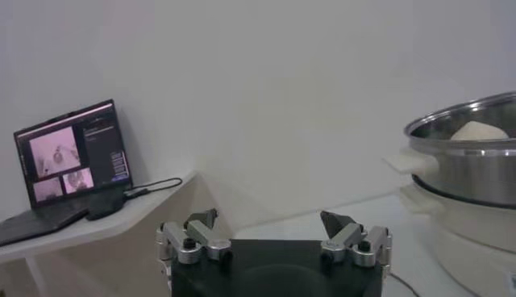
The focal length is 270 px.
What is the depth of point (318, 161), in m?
0.715
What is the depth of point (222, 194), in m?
0.767
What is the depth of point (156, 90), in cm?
74.5
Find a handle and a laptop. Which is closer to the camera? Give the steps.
Handle: at (411, 162), depth ≈ 35.2 cm
Laptop: at (70, 148), depth ≈ 77.4 cm
Depths: 35.2 < 77.4
Closer: handle
